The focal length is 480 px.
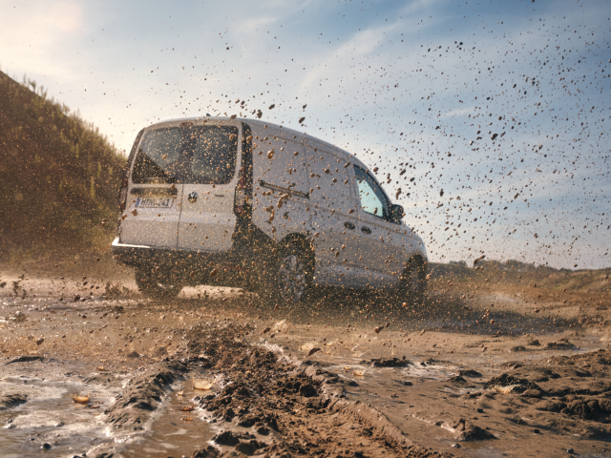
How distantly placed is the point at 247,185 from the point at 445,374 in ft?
10.5

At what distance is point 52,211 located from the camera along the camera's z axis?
14941mm

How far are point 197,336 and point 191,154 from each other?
2.50m

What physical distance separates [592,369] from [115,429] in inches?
153

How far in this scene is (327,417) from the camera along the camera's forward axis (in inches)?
104

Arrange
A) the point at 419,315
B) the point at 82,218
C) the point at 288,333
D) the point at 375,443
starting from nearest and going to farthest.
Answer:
the point at 375,443 → the point at 288,333 → the point at 419,315 → the point at 82,218

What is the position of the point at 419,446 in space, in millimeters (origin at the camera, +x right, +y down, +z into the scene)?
(504, 960, 2142)

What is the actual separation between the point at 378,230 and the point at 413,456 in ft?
20.0

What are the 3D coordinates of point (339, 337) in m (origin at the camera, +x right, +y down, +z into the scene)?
(0.38, 1.21, 5.42)

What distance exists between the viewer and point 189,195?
606cm

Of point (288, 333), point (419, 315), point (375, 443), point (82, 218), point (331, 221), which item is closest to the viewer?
point (375, 443)

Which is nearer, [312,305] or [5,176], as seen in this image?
[312,305]

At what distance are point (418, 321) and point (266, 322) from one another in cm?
284

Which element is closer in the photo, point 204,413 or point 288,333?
point 204,413

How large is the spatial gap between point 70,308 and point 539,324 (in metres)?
6.97

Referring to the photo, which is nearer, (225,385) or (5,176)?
(225,385)

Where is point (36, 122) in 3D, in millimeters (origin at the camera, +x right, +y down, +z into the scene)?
(-11039, -4373, 19602)

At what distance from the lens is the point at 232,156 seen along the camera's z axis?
597cm

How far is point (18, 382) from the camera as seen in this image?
2923 millimetres

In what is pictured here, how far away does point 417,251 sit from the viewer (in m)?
9.28

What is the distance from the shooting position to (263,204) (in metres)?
6.02

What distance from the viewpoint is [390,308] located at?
8593 millimetres

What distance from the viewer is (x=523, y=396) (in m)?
3.19
